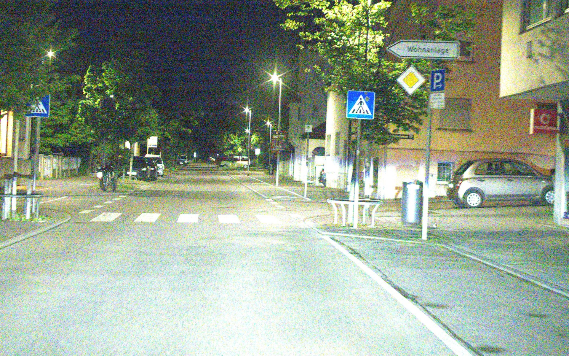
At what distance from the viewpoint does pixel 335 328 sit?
30.4ft

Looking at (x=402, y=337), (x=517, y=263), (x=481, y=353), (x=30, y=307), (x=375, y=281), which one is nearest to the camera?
(x=481, y=353)

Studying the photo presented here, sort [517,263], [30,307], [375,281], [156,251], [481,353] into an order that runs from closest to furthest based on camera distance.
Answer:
[481,353] < [30,307] < [375,281] < [517,263] < [156,251]

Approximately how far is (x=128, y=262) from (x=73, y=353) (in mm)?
6811

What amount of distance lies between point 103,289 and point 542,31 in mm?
13582

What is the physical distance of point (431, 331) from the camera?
364 inches

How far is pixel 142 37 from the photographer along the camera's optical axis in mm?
46146

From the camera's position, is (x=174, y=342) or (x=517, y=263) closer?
(x=174, y=342)

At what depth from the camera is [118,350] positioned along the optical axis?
26.3 ft

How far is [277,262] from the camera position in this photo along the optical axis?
591 inches

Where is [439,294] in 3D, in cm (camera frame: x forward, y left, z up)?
(1187, -183, -139)

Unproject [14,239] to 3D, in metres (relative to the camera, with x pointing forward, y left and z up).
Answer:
(17.38, 4.58, -1.10)

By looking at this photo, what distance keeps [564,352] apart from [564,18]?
13.7 meters

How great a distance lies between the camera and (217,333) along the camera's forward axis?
29.0 ft

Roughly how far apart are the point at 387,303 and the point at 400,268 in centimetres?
379

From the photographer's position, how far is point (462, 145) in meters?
39.1

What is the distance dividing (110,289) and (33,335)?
320cm

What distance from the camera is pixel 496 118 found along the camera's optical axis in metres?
39.2

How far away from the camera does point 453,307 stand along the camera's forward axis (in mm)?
10729

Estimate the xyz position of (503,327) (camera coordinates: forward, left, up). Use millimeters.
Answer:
(9410, -2047, -1413)

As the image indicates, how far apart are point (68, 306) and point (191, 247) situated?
6906 mm

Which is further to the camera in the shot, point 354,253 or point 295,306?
point 354,253

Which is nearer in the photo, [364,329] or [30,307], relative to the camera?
[364,329]
